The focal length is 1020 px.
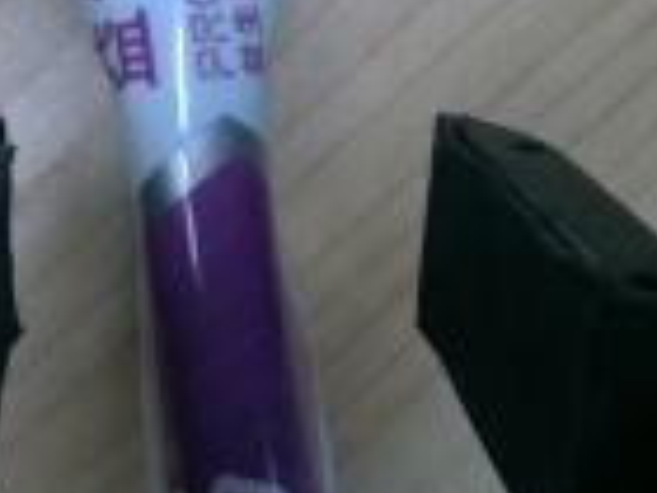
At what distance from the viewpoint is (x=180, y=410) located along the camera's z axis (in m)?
0.099

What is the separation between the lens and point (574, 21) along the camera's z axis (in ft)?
0.460

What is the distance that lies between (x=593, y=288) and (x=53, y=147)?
0.248ft

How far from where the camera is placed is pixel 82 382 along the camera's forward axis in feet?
0.426

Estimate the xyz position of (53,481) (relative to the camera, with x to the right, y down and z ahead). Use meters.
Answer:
(-0.035, 0.030, 0.130)

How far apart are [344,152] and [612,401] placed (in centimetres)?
6.3

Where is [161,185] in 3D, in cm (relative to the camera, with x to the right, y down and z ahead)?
(-1.6, -0.6, 9.9)

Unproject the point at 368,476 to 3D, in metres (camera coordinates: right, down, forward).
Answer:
(0.004, 0.029, 0.137)

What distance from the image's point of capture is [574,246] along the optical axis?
79mm

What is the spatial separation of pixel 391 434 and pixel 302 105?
0.044m

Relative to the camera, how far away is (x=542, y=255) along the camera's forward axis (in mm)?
82

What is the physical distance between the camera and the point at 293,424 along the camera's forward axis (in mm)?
102

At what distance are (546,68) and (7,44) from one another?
0.071 m

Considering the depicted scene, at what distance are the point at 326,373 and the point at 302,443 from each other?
33mm

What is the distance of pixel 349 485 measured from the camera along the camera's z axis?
13.7 centimetres

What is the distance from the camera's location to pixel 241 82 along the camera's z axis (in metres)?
0.100

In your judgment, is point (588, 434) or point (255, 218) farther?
point (255, 218)

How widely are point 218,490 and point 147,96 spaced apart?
3.8 cm

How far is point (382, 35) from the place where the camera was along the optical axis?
5.33 inches
